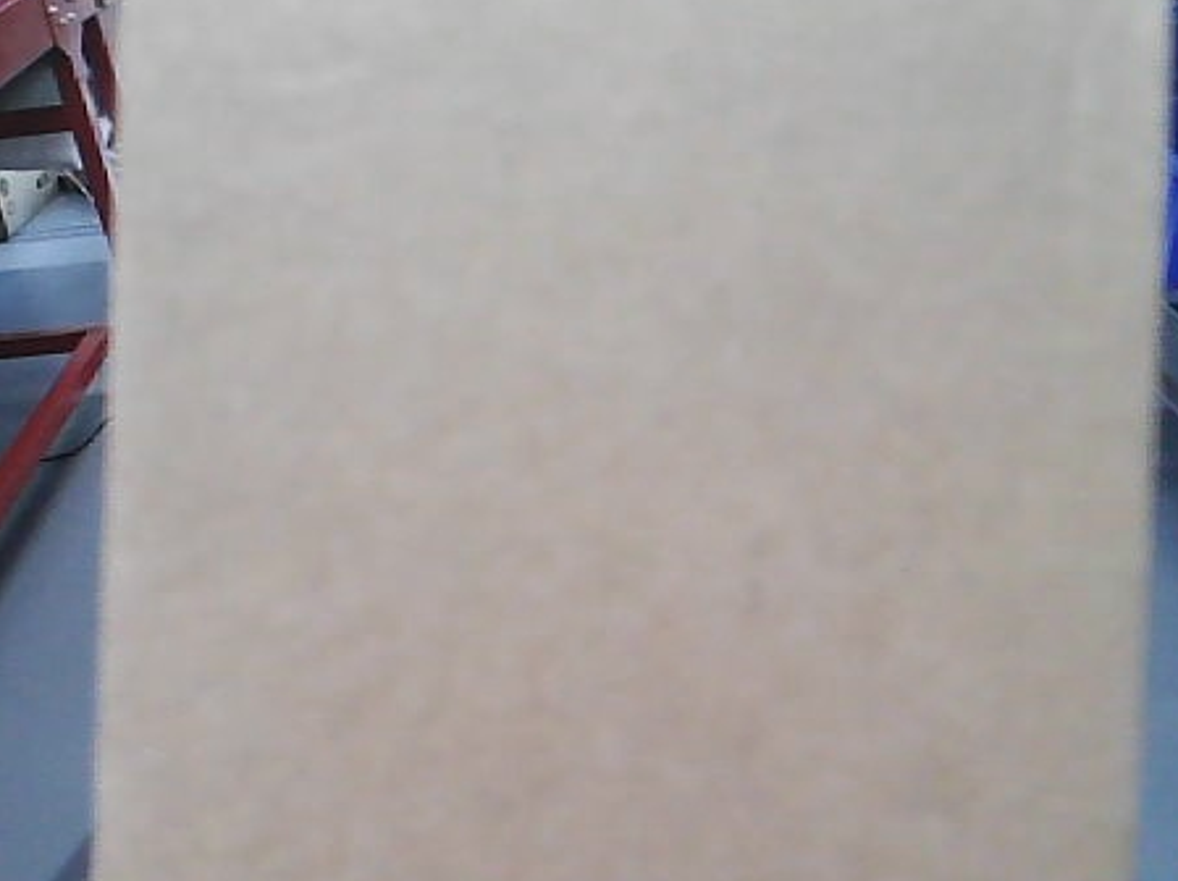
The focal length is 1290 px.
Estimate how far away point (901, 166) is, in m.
0.067
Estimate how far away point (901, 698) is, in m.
0.067
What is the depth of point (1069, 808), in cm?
6.7
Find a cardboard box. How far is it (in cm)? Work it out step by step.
Pixel: (620, 575)
Opposite edges: (102, 553), (1146, 589)
Size in the image = sqrt((1146 - 102)^2 + (589 - 553)^2) = 1045 px
True size ≈ 5.4 cm
Depth = focal length * true size / size in the image = 1290 * 5.4 / 1045 = 6.7 cm
